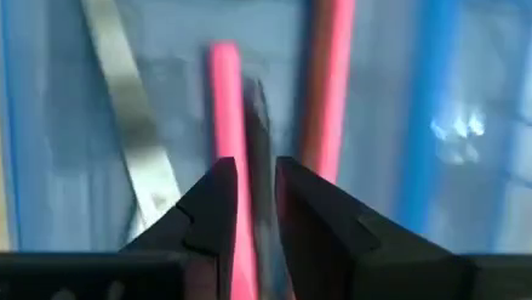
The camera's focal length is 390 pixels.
From the fingertips, how would one move along the gripper's axes to arrive at the pink pen at (226, 84)? Reply in plain English.
Answer: Relative to the gripper's fingertips, the pink pen at (226, 84) is positioned 0.3 inches to the left, 0.6 inches up and 1.3 inches forward.
State whether the blue box at (27, 66) appears left or right of the gripper. Reply in plain English.
Answer: Compared with the jaws, the blue box at (27, 66) is off to the left.
what depth is the blue box at (27, 66) at
Reply in plain English.
Answer: Along the camera's viewing axis, the blue box at (27, 66) is 4.5 inches out.
In this camera frame, is the blue box at (27, 66) above or below where the gripper is pointing, i.e. should it move up or down? Reply in plain English.
Answer: Per the wrist feed, pointing the jaws at the blue box at (27, 66) needs a move up.
